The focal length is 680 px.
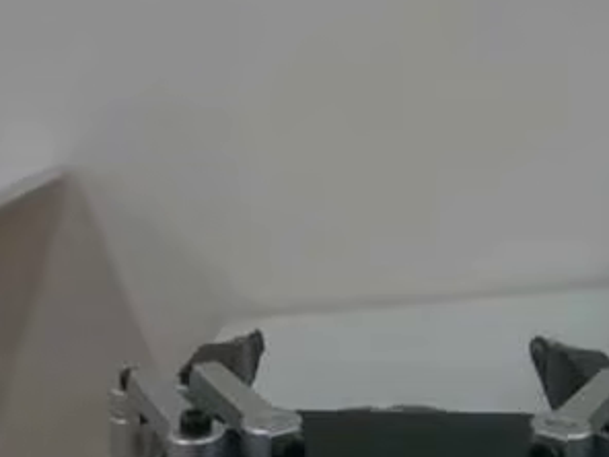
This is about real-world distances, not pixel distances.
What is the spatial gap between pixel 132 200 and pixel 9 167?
15.2 centimetres

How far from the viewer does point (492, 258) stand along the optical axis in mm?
689

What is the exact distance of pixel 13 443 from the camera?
0.95 m

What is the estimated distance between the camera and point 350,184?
70.8cm

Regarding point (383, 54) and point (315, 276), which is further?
point (315, 276)

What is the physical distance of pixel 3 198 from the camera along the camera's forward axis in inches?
28.15

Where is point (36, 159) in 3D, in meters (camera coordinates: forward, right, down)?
(0.806, -0.304, -0.080)

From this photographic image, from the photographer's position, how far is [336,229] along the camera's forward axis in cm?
72.7

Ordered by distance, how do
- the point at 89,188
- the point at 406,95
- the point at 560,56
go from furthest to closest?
the point at 89,188, the point at 406,95, the point at 560,56

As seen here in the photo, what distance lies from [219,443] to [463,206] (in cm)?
56.1

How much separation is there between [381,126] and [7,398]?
2.002 feet

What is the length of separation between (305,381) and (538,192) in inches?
11.41

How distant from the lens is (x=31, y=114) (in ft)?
2.59

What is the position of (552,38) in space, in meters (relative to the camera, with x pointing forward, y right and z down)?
(0.608, 0.233, -0.178)

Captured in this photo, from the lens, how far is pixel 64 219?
2.687 ft

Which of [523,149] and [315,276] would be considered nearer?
[523,149]

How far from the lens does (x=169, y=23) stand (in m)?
0.71

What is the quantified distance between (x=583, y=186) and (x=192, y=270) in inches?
17.14

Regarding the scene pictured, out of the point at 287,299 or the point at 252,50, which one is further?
the point at 287,299

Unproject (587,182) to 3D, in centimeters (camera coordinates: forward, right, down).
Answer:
(63.9, 27.8, -4.5)

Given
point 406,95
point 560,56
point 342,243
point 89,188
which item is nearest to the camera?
point 560,56

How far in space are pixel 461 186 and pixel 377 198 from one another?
8.8 cm

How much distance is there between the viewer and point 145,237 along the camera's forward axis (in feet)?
2.61
